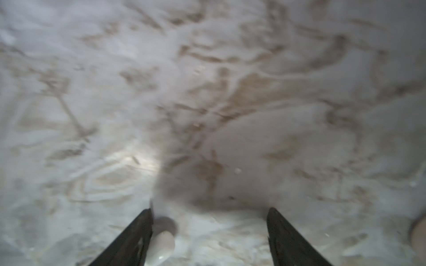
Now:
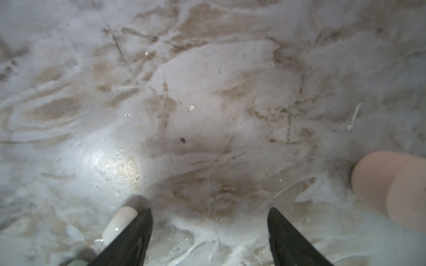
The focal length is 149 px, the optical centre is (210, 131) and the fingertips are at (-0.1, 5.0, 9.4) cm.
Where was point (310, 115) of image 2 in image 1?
[364, 173]
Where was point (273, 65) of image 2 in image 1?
[325, 126]
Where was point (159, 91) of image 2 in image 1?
[207, 157]
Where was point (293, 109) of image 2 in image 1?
[345, 168]
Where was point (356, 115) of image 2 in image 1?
[422, 172]
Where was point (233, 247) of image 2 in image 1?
out of view
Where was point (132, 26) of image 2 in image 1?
[183, 102]
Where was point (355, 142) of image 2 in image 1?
[419, 200]
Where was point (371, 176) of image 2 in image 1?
out of view
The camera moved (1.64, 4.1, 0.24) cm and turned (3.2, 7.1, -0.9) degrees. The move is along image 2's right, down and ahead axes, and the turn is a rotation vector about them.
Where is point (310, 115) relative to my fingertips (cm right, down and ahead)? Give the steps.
Same point in image 1: (364, 173)
Lens distortion: small
Without the rotation = (364, 173) rotated by (-3.2, -7.1, 0.9) degrees = (331, 179)
Shift in y = 179 - 115 = 64 px
Pixels from centre = 179 - 131 = 48 px
Depth = (focal length * move down - pixels from centre * move ahead) / shift = (149 * 4.1 - 48 * 0.24) / 64 = (610.9 - 11.52) / 64 = 599.38 / 64 = 9.4 cm
Right of the camera = (x - centre x) * depth / focal length = (310 - 210) * 9.4 / 149 = 6.3 cm
Down from the camera = (y - centre y) * depth / focal length = (115 - 131) * 9.4 / 149 = -1.0 cm
From the fingertips = (right, down, depth) - fingertips = (6.3, -1.0, 9.4) - (-0.1, 5.0, 9.4) = (6.4, -6.0, 0.0) cm
Would closing now pinch that exact spot? no
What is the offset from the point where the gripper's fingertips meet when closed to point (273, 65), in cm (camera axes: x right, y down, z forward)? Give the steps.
Same point in image 1: (325, 126)
Lens distortion: small
Without the rotation = (325, 126) rotated by (-3.2, -7.1, 0.9) degrees = (298, 136)
Shift in y = 136 - 65 = 71 px
Pixels from centre = 136 - 131 = 5 px
Depth = (focal length * move down - pixels from centre * move ahead) / shift = (149 * 4.1 - 5 * 0.24) / 71 = (610.9 - 1.2) / 71 = 609.7 / 71 = 8.6 cm
Right of the camera ~ 3.7 cm
Down from the camera ~ -3.6 cm
From the fingertips = (right, down, depth) - fingertips = (3.7, -3.6, 8.6) - (-0.1, 5.0, 9.4) = (3.8, -8.6, -0.8) cm
Would closing now pinch that exact spot? no
